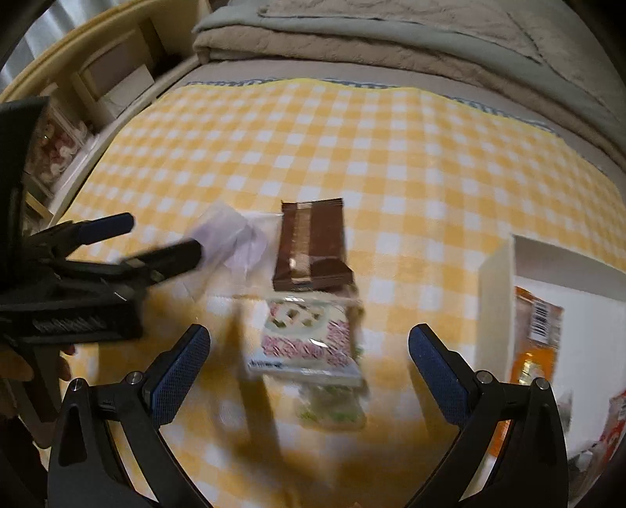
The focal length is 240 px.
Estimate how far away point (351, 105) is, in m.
0.254
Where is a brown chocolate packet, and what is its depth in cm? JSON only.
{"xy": [312, 249], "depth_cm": 16.2}
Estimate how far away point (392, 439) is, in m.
0.110
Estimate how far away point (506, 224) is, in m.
0.157
